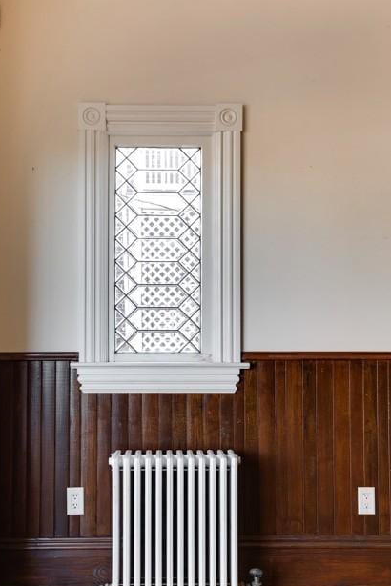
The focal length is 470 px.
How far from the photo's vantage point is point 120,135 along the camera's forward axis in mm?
2238

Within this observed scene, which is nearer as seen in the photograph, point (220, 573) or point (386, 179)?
point (220, 573)

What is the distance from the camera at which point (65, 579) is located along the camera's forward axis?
6.77 ft

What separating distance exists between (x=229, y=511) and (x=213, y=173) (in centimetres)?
150

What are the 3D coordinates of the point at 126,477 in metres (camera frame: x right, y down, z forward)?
(-0.29, 0.77, 1.92)

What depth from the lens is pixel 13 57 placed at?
223cm

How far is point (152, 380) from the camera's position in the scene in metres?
2.14

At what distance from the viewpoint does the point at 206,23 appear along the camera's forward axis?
2264 millimetres

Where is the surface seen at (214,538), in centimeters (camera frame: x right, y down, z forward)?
(8, 102, 191)

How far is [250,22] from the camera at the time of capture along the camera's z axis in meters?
2.28

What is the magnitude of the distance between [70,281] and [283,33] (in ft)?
4.99

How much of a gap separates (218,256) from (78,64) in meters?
1.10

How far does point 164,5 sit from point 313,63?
74 centimetres

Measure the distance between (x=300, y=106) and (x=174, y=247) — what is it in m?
0.88

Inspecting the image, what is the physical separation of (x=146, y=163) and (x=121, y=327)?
78cm

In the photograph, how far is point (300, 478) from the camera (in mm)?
2168

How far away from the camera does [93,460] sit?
212 centimetres

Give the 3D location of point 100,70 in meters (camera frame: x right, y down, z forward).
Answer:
(-0.44, -1.03, 2.24)

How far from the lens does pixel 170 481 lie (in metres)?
1.92
